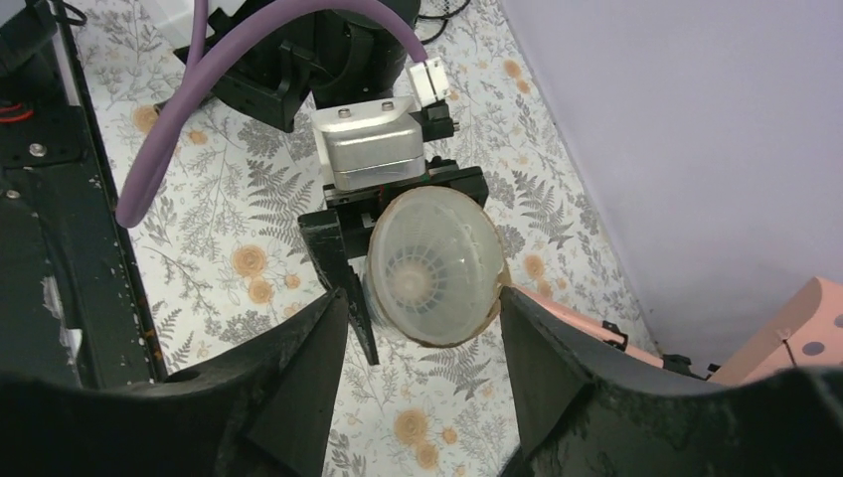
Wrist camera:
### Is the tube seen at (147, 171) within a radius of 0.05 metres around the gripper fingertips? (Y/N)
N.

